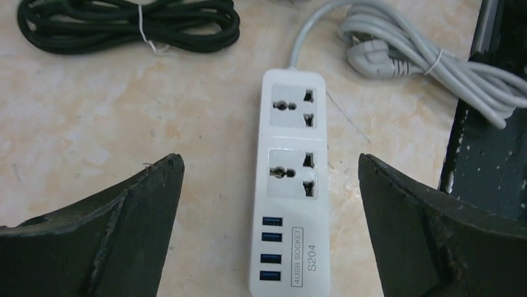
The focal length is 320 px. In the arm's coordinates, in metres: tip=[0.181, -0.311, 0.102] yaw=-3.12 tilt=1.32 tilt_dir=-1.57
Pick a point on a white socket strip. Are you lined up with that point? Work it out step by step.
White socket strip: pixel (293, 186)
Where the gripper would land if it went straight down: (264, 192)
Offset right in the picture ≈ 0.019 m
Offset up in the picture ≈ 0.004 m
Picture right, in the arm's axes = (cos(yaw), sin(yaw)) = (cos(-3.12), sin(-3.12)) = (-1.000, -0.022)
Picture up, in the arm's axes = (-sin(yaw), cos(yaw)) = (0.022, -1.000)
Move = offset right * picture right + offset up * picture up = 0.019 * (-1.000, -0.022) + 0.004 * (0.022, -1.000) = (-0.019, -0.004) m
New position = tip + move = (0.181, -0.311) + (-0.019, -0.004) = (0.162, -0.315) m
Length of the move = sqrt((-0.019)^2 + (-0.004)^2) = 0.019 m
Lined up (within 0.02 m)? 0.019 < 0.02, so yes
